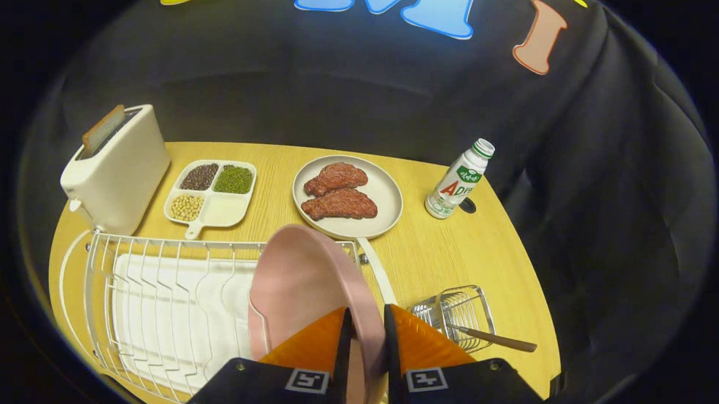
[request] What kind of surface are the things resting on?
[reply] They are on a light, yellowish wood-look tabletop.
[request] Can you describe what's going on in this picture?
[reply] A gripper with orange and black fingers is holding a pink, rounded dish over a white wire rack. Around it are a white toaster with bread in it, a divided dish of beans or grains, a plate with two pieces of what looks like meat, a white bottle and a small wire basket with a utensil. Dark fabric with colourful letters hangs behind everything.
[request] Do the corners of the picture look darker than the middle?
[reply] Yes, the corners fade to black around a rounded, brighter view.
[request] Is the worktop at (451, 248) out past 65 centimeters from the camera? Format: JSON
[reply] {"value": false}
